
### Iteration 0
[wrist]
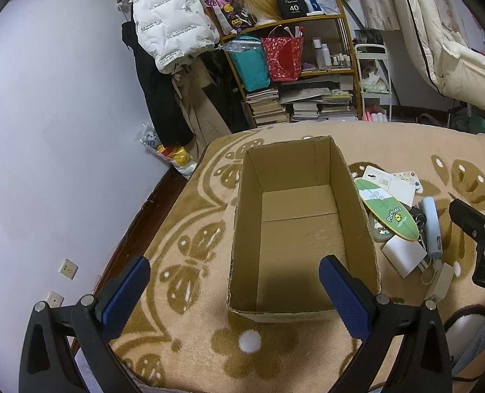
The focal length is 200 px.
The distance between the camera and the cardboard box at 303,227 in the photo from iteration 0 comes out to 31.6cm.

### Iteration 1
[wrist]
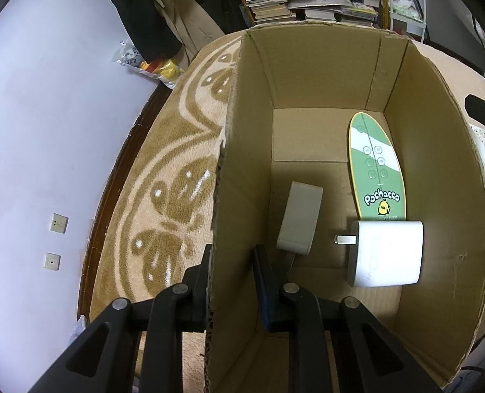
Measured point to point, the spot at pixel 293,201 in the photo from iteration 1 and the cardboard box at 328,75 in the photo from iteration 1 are 12.5cm apart.
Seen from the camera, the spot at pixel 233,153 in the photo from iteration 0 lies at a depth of 57.0cm.

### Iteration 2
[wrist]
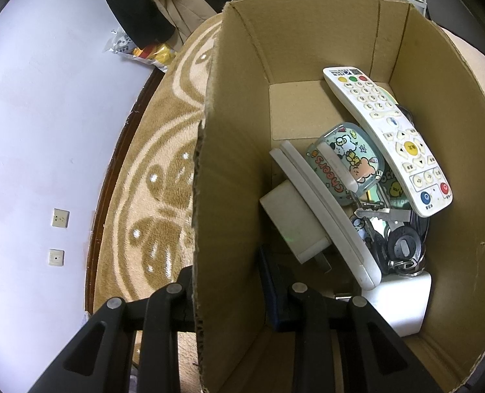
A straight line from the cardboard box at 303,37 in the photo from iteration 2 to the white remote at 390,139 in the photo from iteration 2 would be 10.5cm long.
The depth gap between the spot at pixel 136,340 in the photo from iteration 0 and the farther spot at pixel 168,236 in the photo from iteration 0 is 17.0cm.
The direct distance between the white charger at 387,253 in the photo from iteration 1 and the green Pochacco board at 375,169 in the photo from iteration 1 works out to 8.0cm.
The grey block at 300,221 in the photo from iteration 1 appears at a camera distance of 13.1cm.
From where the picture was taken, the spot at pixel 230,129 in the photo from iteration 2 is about 9.1cm away.
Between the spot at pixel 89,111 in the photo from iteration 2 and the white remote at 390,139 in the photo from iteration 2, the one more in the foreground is the white remote at 390,139 in the photo from iteration 2.
